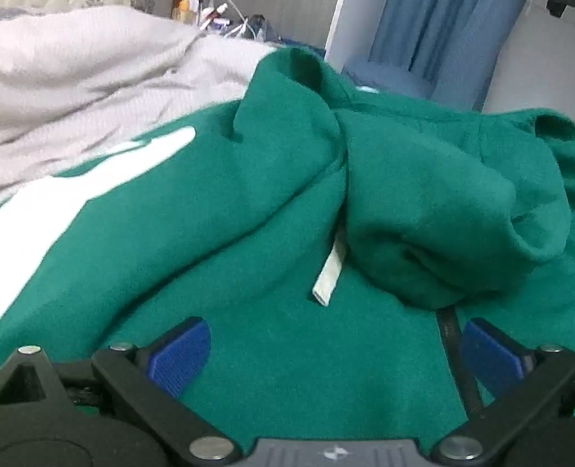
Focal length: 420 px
(1) Distance of the point at (417, 165) from the lens, in millimeters? Format: JSON
Solution: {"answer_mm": 263}
(2) Depth to the point at (356, 253), please. Report lengths in millimeters. Format: JSON
Solution: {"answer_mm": 283}
(3) Report the depth value at the point at (2, 114). Report lengths in millimeters. Format: JSON
Solution: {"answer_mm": 329}
(4) The point at (406, 131) vs the point at (427, 383): is the first one nearer the camera? Format: JSON
Solution: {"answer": false}
(5) distance from camera to the point at (492, 66), in millimeters? Format: JSON
Solution: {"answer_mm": 1305}
(6) Along the viewing direction, how far away is the point at (327, 385), in millimeters? Format: JSON
Solution: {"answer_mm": 199}
(7) Estimate, in the real 3D scene, the distance from the point at (327, 385) to the point at (492, 66). Report lengths in millimeters. Format: JSON
Solution: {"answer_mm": 1476}
